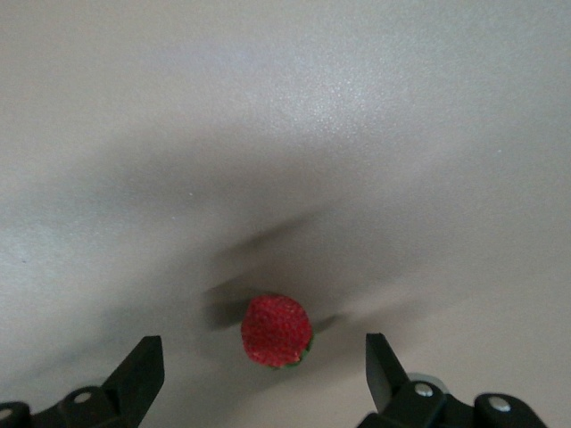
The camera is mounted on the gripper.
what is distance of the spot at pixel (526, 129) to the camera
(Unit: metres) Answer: 0.151m
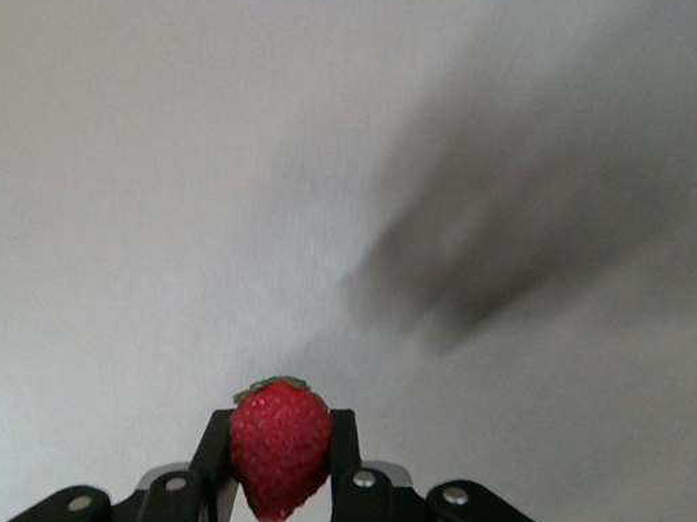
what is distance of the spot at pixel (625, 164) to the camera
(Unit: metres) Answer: 0.146m
